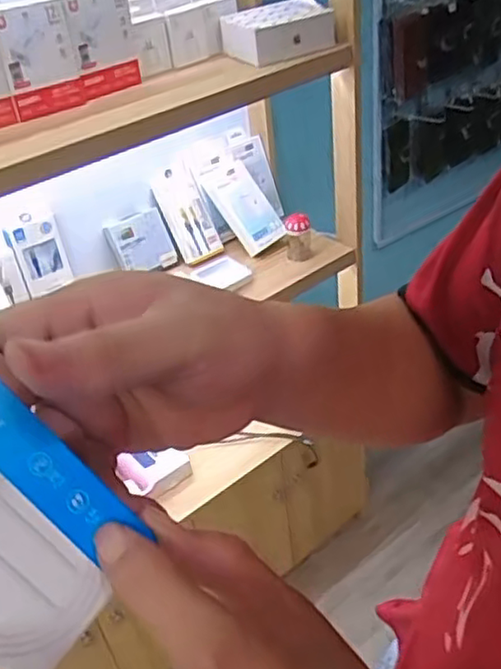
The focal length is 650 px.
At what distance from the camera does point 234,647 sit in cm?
17.7

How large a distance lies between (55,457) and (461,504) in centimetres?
170.6

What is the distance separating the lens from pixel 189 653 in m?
0.17

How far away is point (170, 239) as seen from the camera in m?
1.26

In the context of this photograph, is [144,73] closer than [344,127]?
Yes

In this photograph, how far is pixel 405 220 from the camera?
1.79 meters

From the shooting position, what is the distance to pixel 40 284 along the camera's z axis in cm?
117.4

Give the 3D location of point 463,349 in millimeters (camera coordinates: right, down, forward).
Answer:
(132, 9, 404)

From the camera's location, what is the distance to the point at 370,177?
5.347 feet

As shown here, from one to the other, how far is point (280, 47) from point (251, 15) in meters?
0.09

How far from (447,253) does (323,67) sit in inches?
28.96

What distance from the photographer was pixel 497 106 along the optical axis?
1.73 metres

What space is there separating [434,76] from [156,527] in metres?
1.59

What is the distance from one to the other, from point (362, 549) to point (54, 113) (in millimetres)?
1318

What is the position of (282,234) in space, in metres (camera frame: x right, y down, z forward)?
(0.063, -0.195, 1.279)

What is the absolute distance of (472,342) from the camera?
396mm

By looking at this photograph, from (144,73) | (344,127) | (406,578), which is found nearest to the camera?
(144,73)

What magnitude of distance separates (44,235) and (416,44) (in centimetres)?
94.4

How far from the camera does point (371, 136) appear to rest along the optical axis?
1.58 meters

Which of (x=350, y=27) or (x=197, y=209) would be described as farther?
(x=197, y=209)

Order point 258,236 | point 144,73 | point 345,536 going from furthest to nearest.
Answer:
point 345,536, point 258,236, point 144,73

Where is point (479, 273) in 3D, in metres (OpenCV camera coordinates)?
(0.130, -0.034, 0.370)
